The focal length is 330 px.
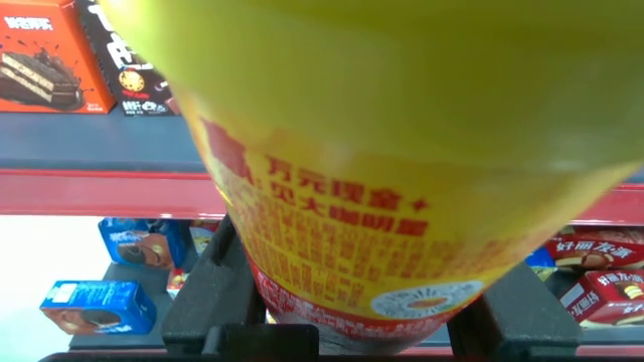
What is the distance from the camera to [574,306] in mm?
624

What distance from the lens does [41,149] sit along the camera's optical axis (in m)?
0.279

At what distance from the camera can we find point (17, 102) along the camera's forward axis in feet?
1.008

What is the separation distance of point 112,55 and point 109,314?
425 millimetres

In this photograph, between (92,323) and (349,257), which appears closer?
(349,257)

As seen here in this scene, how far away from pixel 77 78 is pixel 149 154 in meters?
0.099

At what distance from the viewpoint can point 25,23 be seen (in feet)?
0.859

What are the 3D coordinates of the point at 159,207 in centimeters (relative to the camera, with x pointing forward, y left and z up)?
(28.1, 13.9, -2.0)

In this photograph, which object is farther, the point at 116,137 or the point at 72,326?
the point at 72,326

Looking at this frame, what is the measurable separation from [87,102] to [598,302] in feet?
2.674

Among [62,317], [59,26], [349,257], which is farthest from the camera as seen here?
[62,317]

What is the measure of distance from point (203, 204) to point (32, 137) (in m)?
0.166

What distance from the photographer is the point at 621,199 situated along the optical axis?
31.0 cm

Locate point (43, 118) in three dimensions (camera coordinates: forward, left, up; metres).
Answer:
(0.309, 0.263, 0.062)

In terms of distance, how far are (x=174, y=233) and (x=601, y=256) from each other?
0.841 meters

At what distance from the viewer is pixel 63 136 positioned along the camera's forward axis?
292 millimetres

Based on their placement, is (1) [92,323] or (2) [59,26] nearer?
(2) [59,26]

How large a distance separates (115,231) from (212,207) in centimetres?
38.6

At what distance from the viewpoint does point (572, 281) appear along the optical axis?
0.682 meters

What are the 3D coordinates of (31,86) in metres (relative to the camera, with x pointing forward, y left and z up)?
(0.297, 0.264, 0.088)

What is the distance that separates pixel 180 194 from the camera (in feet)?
0.908

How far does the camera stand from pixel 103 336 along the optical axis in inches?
21.54

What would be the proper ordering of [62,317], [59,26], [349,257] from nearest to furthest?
1. [349,257]
2. [59,26]
3. [62,317]
